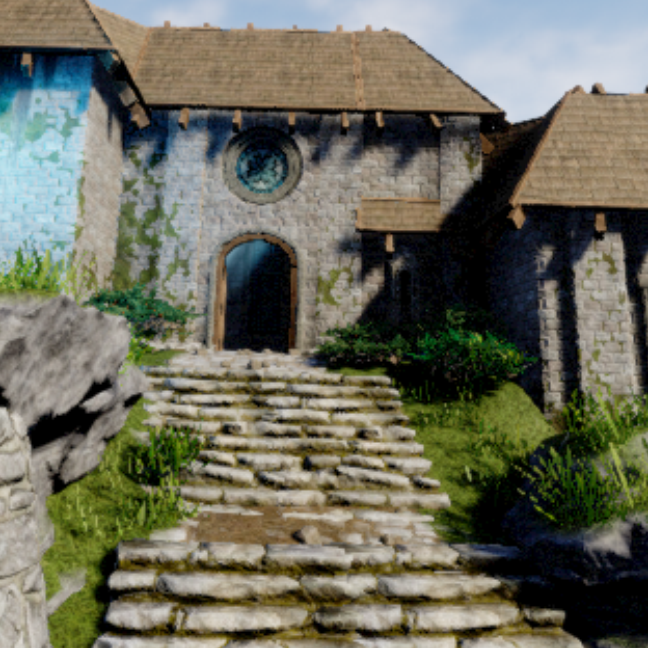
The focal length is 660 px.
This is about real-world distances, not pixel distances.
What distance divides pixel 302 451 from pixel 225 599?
3.36 metres

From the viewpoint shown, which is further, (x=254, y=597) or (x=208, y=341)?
(x=208, y=341)

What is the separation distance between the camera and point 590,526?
26.5 ft

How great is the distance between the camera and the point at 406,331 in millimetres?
14553

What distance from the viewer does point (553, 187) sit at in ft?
43.0

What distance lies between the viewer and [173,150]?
15.8 m

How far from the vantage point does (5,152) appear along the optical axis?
502 inches

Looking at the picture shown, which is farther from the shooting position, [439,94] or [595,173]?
[439,94]

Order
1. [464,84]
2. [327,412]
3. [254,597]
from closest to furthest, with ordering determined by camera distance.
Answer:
[254,597]
[327,412]
[464,84]

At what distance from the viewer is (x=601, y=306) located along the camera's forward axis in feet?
42.8

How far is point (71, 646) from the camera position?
22.4 ft

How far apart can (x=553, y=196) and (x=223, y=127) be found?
7.91m

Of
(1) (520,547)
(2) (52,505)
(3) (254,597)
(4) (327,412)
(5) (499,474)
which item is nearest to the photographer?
(3) (254,597)

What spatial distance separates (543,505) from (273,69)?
40.3 ft

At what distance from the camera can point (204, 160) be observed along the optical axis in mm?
15795

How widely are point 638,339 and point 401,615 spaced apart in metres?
8.01

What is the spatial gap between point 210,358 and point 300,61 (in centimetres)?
847

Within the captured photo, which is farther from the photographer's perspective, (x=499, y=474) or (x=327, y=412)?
(x=327, y=412)

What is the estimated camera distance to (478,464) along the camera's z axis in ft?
37.1

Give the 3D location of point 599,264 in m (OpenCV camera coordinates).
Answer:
(5.14, -1.23, 13.08)

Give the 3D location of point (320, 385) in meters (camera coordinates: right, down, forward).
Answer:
(-0.10, 1.00, 12.41)

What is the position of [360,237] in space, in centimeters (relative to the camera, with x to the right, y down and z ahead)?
(84, -214, 1591)

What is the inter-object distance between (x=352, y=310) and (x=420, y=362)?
226cm
